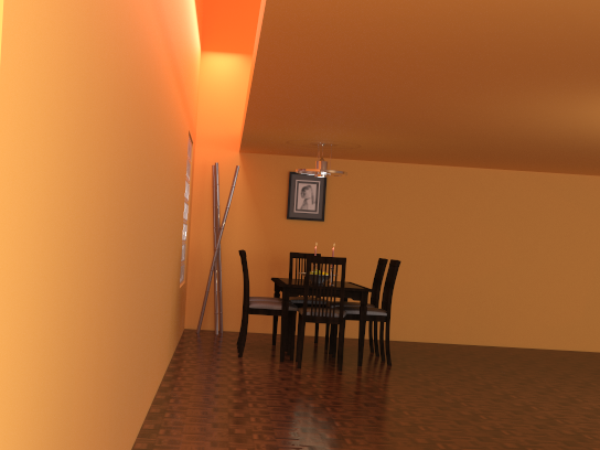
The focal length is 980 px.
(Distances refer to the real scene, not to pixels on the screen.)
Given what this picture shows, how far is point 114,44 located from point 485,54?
78.9 inches

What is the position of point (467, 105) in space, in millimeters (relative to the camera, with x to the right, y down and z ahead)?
(940, -673, 5577)

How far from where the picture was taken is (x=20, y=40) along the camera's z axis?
1.47 m

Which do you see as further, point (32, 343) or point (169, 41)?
point (169, 41)

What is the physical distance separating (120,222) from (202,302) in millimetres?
6336

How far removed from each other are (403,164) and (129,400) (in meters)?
6.13

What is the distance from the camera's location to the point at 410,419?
200 inches

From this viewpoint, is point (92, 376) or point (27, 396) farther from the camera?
point (92, 376)

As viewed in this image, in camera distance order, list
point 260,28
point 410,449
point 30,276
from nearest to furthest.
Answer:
1. point 30,276
2. point 260,28
3. point 410,449

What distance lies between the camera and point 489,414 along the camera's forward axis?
5414mm

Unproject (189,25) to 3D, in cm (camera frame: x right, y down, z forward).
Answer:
(-76, -136, 671)

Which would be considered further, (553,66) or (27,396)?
(553,66)

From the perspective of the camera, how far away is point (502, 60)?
425 centimetres

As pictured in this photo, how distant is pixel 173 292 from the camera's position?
672 centimetres

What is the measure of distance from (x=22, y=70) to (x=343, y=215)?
314 inches

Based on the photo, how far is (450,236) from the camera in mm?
9506

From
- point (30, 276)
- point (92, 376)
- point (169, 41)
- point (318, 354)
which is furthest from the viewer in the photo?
point (318, 354)

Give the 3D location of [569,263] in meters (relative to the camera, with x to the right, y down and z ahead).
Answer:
(2.62, 0.37, 9.60)

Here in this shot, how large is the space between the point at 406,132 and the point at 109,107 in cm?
463

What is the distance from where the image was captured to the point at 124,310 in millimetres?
3297

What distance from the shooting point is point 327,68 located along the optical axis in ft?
15.4

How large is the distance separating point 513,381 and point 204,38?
4.47 metres

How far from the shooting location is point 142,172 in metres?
3.72
